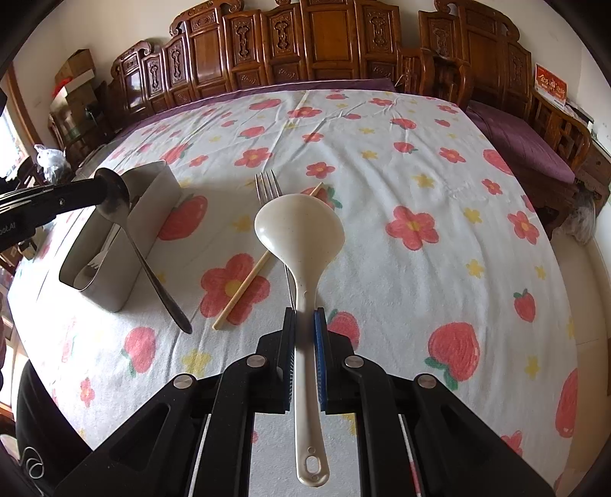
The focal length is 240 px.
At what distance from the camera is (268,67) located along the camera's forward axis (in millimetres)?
924

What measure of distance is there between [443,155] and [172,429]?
40.0 centimetres

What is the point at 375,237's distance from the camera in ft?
0.70

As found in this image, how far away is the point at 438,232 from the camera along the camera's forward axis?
8.18 inches

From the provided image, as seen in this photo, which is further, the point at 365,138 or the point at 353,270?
the point at 365,138

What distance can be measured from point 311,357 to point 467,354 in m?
0.14

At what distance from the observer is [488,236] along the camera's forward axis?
0.648ft

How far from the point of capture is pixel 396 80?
82.5 cm

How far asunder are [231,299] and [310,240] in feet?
0.35

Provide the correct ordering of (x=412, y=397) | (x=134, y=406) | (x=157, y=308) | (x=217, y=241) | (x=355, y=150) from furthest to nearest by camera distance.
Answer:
(x=355, y=150), (x=217, y=241), (x=157, y=308), (x=134, y=406), (x=412, y=397)

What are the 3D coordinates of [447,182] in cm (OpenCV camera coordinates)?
(18.3, -9.6, 24.9)

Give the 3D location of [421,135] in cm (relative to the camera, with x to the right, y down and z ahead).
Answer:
(19.6, -20.6, 32.1)

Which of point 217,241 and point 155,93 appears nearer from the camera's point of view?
point 217,241

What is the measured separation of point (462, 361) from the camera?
138 mm

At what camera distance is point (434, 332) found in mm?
156

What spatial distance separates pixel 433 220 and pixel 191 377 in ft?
0.80

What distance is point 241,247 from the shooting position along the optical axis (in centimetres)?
22.7

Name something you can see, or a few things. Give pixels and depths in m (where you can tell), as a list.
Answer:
- cloth [382,191]: 0.248 m
- tin [153,184]: 0.235 m
- metal spoon [122,222]
- cream ladle [300,226]: 0.126 m
